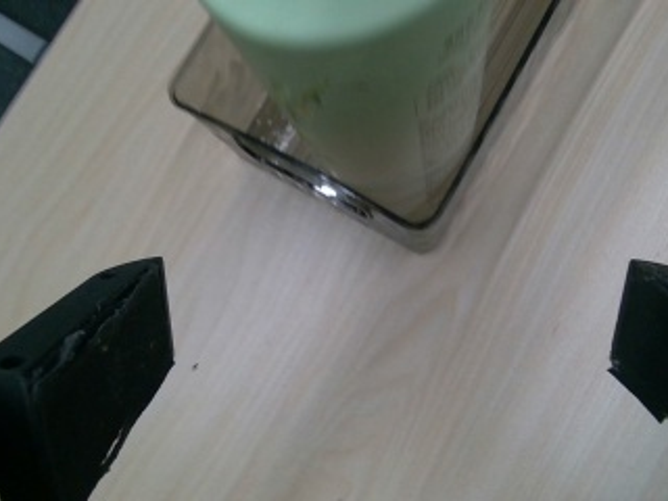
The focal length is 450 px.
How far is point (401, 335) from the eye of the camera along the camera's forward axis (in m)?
0.264

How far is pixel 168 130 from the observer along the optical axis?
1.066 feet

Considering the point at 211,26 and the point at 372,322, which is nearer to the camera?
the point at 211,26

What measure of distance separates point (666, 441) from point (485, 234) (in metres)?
0.140

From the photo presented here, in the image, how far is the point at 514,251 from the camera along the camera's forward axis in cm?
25.7

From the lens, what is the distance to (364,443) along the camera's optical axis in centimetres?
25.9

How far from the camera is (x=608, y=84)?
0.260 m

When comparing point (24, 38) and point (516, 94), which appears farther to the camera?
point (24, 38)

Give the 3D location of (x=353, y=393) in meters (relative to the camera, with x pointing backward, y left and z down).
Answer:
(-0.265, -0.012, 0.084)

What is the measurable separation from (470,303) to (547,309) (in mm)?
42

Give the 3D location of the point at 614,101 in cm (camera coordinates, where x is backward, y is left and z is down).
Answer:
(-25.8, -16.5, -8.8)

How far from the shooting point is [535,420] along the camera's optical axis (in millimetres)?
240

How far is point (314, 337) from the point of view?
0.905ft

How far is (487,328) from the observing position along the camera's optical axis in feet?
0.832

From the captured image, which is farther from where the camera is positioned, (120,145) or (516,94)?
(120,145)

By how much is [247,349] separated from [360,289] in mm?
80

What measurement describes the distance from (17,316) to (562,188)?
0.373 meters

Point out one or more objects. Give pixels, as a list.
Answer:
- bottle (368, 84)
